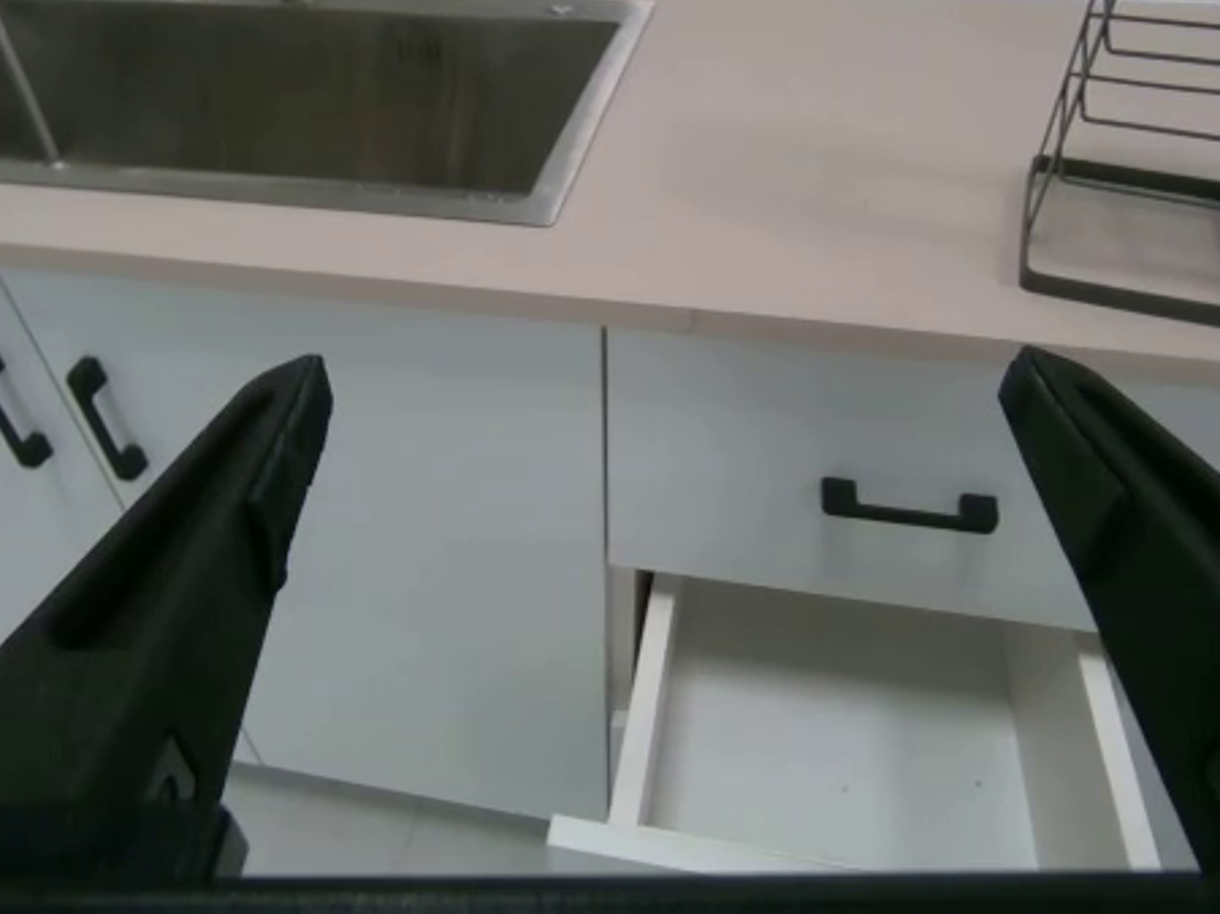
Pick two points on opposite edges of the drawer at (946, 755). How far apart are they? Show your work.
True span ≈ 32.7 cm
Edges: (628, 719), (1137, 778)
Span in pixels = √((1137 - 628)² + (778 - 719)²) = 512 px
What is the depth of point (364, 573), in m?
0.691
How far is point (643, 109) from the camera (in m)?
0.659
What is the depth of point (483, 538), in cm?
63.7
